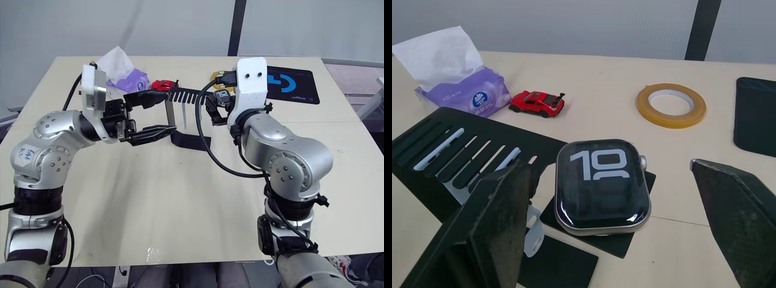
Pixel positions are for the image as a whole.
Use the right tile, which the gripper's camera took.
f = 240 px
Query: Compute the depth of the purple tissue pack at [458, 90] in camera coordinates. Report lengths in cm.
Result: 35.8 cm from the camera.
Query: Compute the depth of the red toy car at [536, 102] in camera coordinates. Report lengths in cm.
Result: 39.6 cm from the camera.
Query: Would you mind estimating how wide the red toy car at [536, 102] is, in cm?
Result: Roughly 3.8 cm.
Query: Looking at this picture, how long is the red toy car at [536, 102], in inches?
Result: Approximately 3.7 in.
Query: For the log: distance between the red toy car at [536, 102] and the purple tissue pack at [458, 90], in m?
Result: Roughly 0.120 m.
